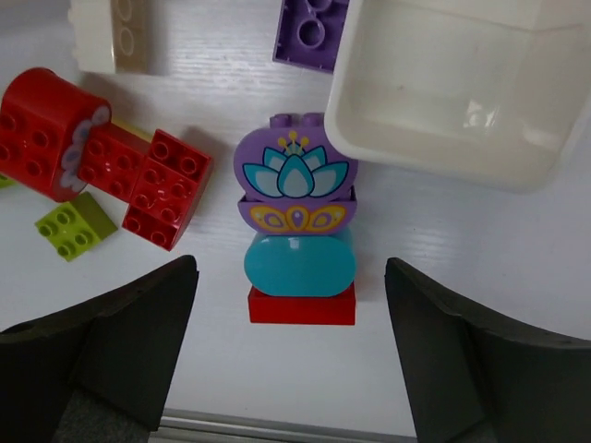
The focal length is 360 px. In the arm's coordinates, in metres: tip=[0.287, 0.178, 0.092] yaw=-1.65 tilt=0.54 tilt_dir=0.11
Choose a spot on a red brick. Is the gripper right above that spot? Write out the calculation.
Red brick: pixel (302, 307)
Going straight down, the gripper lands at: (303, 225)
Gap right in the picture ≈ -0.001 m
Gap up in the picture ≈ -0.052 m
Picture right, in the arm's axes = (cos(yaw), sin(yaw)) = (cos(-1.65), sin(-1.65)) = (-0.079, -0.997)
Picture up, in the arm's axes = (-sin(yaw), cos(yaw)) = (0.997, -0.079)
Move = gap right × picture right + gap up × picture up = -0.001 × (-0.079, -0.997) + (-0.052) × (0.997, -0.079) = (-0.052, 0.005) m
Goal = tip + move = (0.287, 0.178) + (-0.052, 0.005) = (0.235, 0.183) m
Length of the move = √((-0.052)² + 0.005²) = 0.052 m
Lined up (within 0.02 m)? 0.052 ≥ 0.02, so no
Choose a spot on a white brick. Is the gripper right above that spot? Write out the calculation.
White brick: pixel (112, 38)
Going straight down, the gripper lands at: (303, 225)
Gap right in the picture ≈ -0.091 m
Gap up in the picture ≈ 0.092 m
Picture right, in the arm's axes = (cos(yaw), sin(yaw)) = (cos(-1.65), sin(-1.65)) = (-0.079, -0.997)
Picture up, in the arm's axes = (-sin(yaw), cos(yaw)) = (0.997, -0.079)
Move = gap right × picture right + gap up × picture up = -0.091 × (-0.079, -0.997) + 0.092 × (0.997, -0.079) = (0.099, 0.083) m
Goal = tip + move = (0.287, 0.178) + (0.099, 0.083) = (0.386, 0.261) m
Length of the move = √(0.099² + 0.083²) = 0.129 m
Lined up (within 0.02 m)? 0.129 ≥ 0.02, so no
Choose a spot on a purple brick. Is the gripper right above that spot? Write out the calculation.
Purple brick: pixel (314, 31)
Going straight down, the gripper lands at: (303, 225)
Gap right in the picture ≈ 0.005 m
Gap up in the picture ≈ 0.095 m
Picture right, in the arm's axes = (cos(yaw), sin(yaw)) = (cos(-1.65), sin(-1.65)) = (-0.079, -0.997)
Picture up, in the arm's axes = (-sin(yaw), cos(yaw)) = (0.997, -0.079)
Move = gap right × picture right + gap up × picture up = 0.005 × (-0.079, -0.997) + 0.095 × (0.997, -0.079) = (0.094, -0.012) m
Goal = tip + move = (0.287, 0.178) + (0.094, -0.012) = (0.381, 0.166) m
Length of the move = √(0.094² + (-0.012)²) = 0.095 m
Lined up (within 0.02 m)? 0.095 ≥ 0.02, so no
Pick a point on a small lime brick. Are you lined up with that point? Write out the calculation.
Small lime brick: pixel (75, 226)
Going straight down, the gripper lands at: (303, 225)
Gap right in the picture ≈ -0.142 m
Gap up in the picture ≈ -0.009 m
Picture right, in the arm's axes = (cos(yaw), sin(yaw)) = (cos(-1.65), sin(-1.65)) = (-0.079, -0.997)
Picture up, in the arm's axes = (-sin(yaw), cos(yaw)) = (0.997, -0.079)
Move = gap right × picture right + gap up × picture up = -0.142 × (-0.079, -0.997) + (-0.009) × (0.997, -0.079) = (0.002, 0.142) m
Goal = tip + move = (0.287, 0.178) + (0.002, 0.142) = (0.289, 0.320) m
Length of the move = √(0.002² + 0.142²) = 0.142 m
Lined up (within 0.02 m)? 0.142 ≥ 0.02, so no
